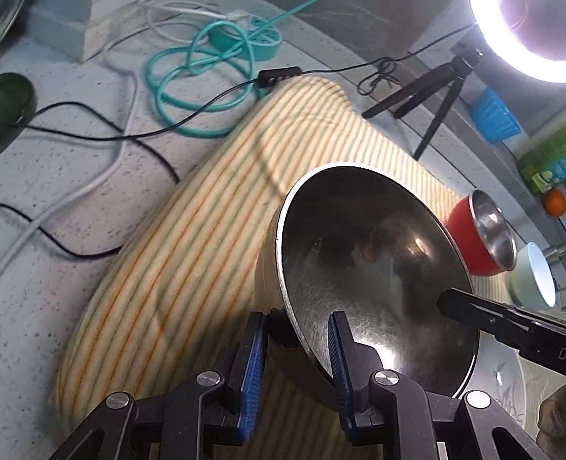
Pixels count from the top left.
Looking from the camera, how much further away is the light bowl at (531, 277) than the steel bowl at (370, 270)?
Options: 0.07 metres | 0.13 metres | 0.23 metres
0.13 metres
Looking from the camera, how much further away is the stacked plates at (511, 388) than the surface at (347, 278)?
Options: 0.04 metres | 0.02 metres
0.04 metres
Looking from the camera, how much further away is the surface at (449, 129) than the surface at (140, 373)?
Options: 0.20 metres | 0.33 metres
0.33 metres
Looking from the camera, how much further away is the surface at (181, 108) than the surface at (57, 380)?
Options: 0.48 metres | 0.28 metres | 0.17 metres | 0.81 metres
0.17 metres
